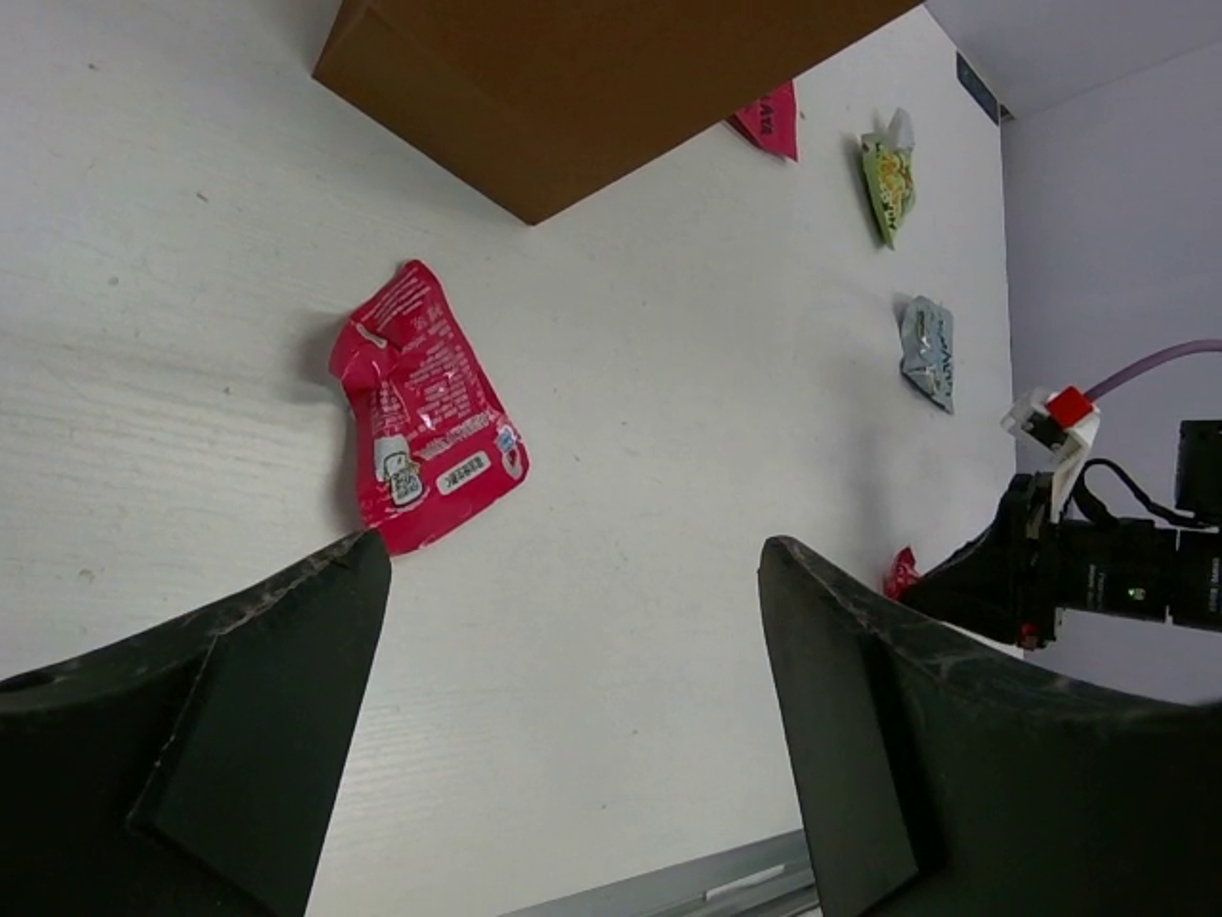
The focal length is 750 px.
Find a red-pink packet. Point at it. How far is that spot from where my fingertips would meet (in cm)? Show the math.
Where the fingertips would meet: at (569, 550), depth ~ 14.9 cm
Red-pink packet: at (440, 444), depth ~ 29.9 cm
Ahead = object depth - fingertip depth = 29.9 - 14.9 = 15.0 cm
Right of the fingertips ~ -5.7 cm
Down from the fingertips ~ -2.5 cm
Straight-line distance = sqrt(ahead**2 + right**2 + down**2) = sqrt(15.0**2 + (-5.7)**2 + (-2.5)**2) = 16.2 cm
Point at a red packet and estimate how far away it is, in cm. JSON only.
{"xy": [766, 123], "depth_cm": 48.7}
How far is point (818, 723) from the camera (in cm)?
10.9
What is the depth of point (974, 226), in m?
0.74
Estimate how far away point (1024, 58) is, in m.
0.76
